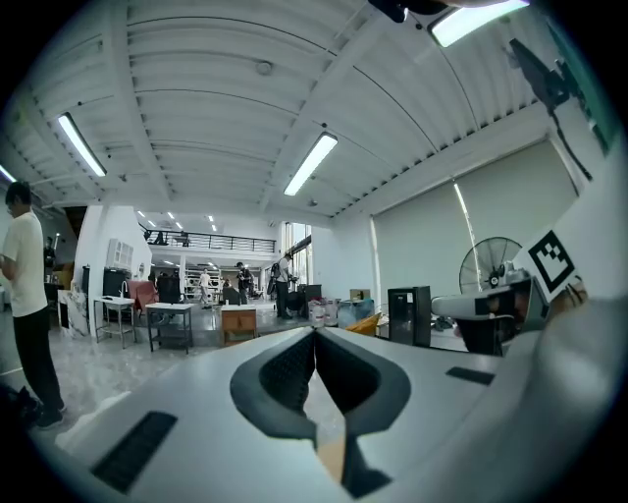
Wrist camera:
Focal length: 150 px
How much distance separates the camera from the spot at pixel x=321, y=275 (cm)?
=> Relative to the camera, the spot at pixel x=321, y=275 sits at a depth of 460.7 centimetres.
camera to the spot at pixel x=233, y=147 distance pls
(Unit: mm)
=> Looking through the camera, the spot at pixel x=233, y=147 is about 1670 millimetres away.
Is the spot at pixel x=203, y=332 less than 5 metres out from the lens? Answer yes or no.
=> Yes.
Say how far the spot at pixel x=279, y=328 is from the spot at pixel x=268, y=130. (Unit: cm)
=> The spot at pixel x=268, y=130 lies at a distance from the spot at pixel x=279, y=328 of about 348.6 centimetres.
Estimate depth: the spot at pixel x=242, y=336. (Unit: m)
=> From the viewpoint of this photo, the spot at pixel x=242, y=336 is 2.476 metres away.
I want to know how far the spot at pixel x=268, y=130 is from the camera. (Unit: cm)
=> The range from the camera to the spot at pixel x=268, y=130 is 149.2 centimetres.
